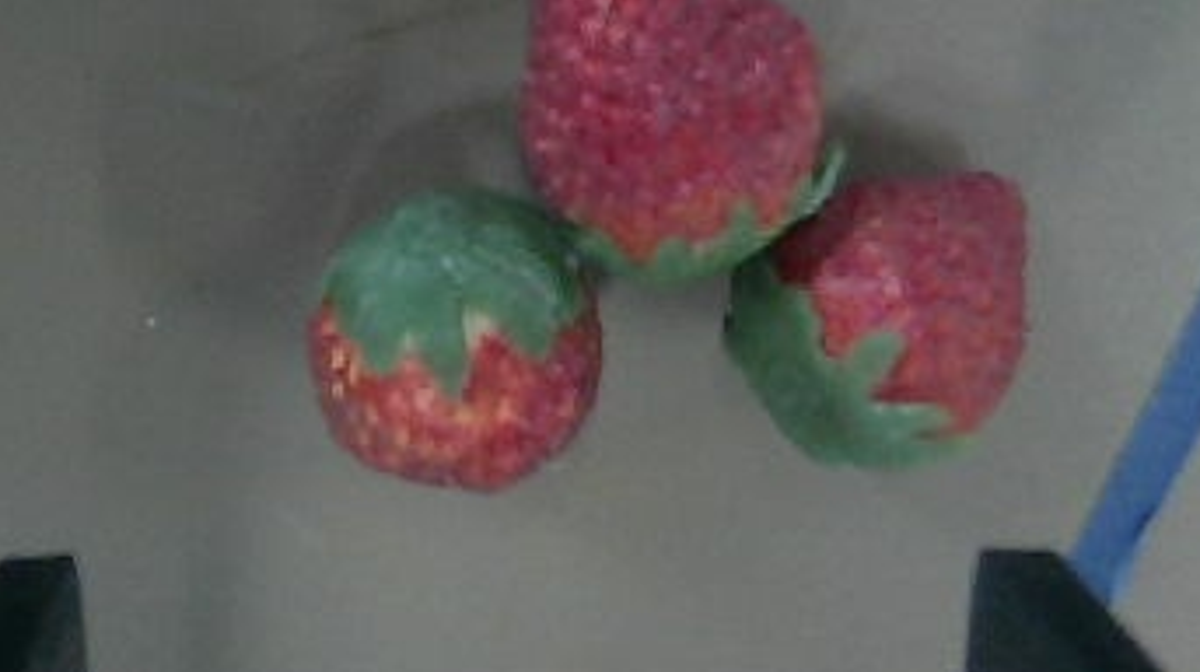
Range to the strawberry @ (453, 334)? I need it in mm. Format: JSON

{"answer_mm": 163}

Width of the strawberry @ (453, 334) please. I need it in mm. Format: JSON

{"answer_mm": 30}

